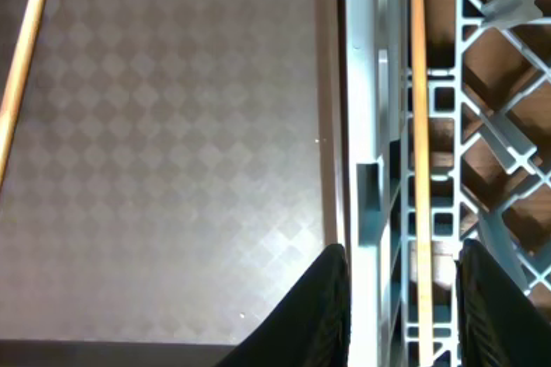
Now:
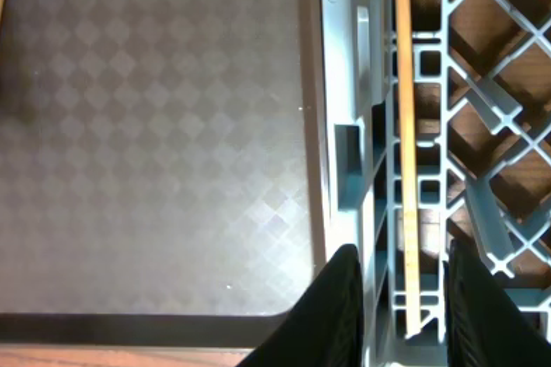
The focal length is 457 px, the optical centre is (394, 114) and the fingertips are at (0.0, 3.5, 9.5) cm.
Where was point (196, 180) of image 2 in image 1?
[213, 210]
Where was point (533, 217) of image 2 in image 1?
[545, 250]
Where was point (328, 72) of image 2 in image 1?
[351, 113]
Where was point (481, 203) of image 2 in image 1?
[494, 236]
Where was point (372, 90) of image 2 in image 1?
[389, 127]
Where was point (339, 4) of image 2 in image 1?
[363, 51]
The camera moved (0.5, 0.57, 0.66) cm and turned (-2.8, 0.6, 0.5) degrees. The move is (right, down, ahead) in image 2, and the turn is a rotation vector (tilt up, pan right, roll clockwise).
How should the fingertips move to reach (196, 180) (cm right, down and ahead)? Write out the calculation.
Match in image 1: (213, 210)
Lens distortion: small
Without the rotation = (213, 210) rotated by (2.8, -0.6, -0.5) degrees = (210, 189)
Parallax in x = 210 - 196 = 14 px
Pixels from centre = 210 - 394 = -184 px
Depth = (focal length * move right - pixels from centre * move ahead) / parallax = (457 * 0.5 - (-184) * 0.66) / 14 = (228.5 - (-121.44)) / 14 = 349.94 / 14 = 25.0 cm
Right of the camera ≈ -10.9 cm
Down from the camera ≈ 3.7 cm
Offset = (right, down, depth) - fingertips = (-10.9, 3.7, 25.0) - (0.0, 3.5, 9.5) = (-10.9, 0.2, 15.5) cm
Is that point where the fingertips would close? no
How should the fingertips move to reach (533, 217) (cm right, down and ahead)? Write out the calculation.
Match in image 1: (545, 250)
Lens distortion: small
Without the rotation = (545, 250) rotated by (2.8, -0.6, -0.5) degrees = (539, 224)
Parallax in y = 224 - 217 = 7 px, too small to triangulate
Depth ≈ 24.1 cm
Right of the camera = (x - centre x) * depth / focal length = (533 - 394) * 24.1 / 457 = 7.3 cm
Down from the camera = (y - centre y) * depth / focal length = (217 - 114) * 24.1 / 457 = 5.4 cm
Offset = (right, down, depth) - fingertips = (7.3, 5.4, 24.1) - (0.0, 3.5, 9.5) = (7.3, 1.9, 14.6) cm
Is that point where the fingertips would close? no
